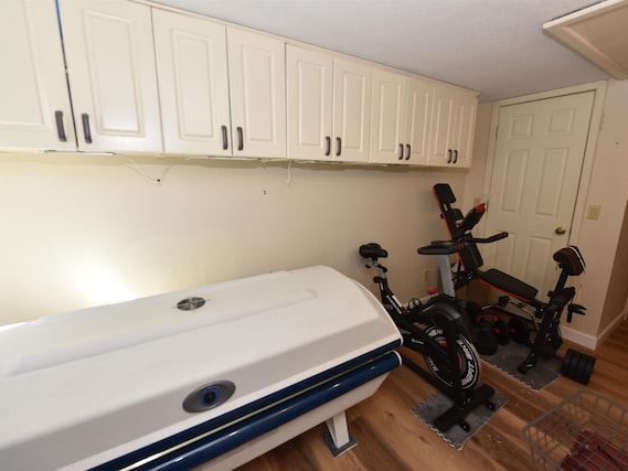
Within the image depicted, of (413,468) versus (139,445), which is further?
(413,468)

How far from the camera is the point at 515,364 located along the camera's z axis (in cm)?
213

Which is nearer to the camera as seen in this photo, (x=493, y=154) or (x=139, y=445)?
(x=139, y=445)

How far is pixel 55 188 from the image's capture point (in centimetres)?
140

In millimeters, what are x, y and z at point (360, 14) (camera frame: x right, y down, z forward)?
(227, -1064, 1339)

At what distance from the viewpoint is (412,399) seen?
1.80 metres

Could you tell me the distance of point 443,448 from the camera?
4.84ft

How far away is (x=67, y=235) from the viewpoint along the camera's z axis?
145 centimetres

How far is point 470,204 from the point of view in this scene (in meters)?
3.09

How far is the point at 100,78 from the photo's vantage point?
1.20 metres

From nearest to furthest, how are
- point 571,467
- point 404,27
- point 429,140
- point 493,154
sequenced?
point 571,467 → point 404,27 → point 429,140 → point 493,154

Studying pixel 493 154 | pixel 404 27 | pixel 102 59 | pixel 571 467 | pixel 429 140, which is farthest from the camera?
pixel 493 154

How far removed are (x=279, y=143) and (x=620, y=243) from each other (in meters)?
2.79

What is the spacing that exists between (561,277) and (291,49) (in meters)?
2.47

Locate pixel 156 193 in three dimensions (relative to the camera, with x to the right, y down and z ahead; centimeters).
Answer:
(-89, -24, 161)

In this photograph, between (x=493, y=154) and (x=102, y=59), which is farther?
(x=493, y=154)

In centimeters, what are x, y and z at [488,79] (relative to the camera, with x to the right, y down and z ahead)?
(139, -123, 217)

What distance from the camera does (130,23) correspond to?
1223mm

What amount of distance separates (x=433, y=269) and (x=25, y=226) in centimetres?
316

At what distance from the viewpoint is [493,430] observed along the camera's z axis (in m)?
1.57

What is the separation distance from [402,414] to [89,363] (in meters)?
1.63

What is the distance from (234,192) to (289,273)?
0.64 metres

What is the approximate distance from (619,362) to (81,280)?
3.77 metres
